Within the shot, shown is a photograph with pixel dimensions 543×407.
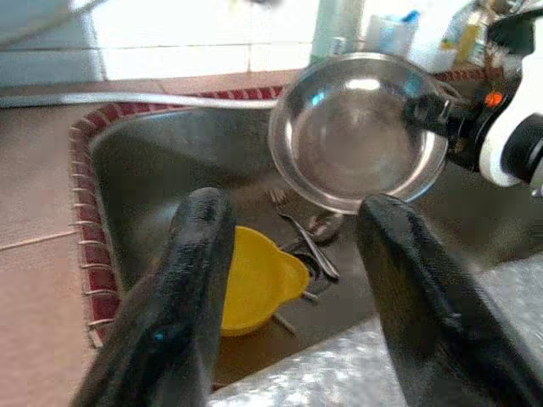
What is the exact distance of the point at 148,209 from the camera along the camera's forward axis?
411 mm

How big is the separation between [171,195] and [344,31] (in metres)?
0.317

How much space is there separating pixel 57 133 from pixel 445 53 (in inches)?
22.11

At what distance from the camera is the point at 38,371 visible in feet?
0.475

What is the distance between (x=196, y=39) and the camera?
1.441 ft

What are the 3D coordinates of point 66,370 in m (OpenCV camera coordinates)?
(-0.090, 0.073, 0.147)

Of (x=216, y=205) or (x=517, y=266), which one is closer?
(x=216, y=205)

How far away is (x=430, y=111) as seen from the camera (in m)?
0.290

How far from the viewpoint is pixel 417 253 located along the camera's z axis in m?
0.070

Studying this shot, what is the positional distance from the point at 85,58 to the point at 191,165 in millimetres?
168

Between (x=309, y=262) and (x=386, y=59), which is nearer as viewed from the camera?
(x=386, y=59)

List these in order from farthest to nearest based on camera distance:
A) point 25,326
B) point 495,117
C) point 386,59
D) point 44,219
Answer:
point 386,59 > point 495,117 > point 44,219 > point 25,326

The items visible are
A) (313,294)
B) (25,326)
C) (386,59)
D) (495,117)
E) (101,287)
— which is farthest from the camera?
(313,294)

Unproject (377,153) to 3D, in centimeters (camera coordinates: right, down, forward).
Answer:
(10.2, -5.0, 34.3)

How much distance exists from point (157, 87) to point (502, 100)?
0.355 meters

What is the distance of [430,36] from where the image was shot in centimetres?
54.1

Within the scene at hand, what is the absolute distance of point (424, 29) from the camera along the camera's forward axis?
21.26 inches

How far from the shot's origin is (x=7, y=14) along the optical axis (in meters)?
0.337

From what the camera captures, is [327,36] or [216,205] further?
[327,36]

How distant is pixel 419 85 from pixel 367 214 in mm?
270

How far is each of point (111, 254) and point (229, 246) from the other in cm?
15.3

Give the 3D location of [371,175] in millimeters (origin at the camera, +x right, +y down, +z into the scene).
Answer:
(95, -27, 340)

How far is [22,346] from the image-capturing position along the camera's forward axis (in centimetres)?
15.2
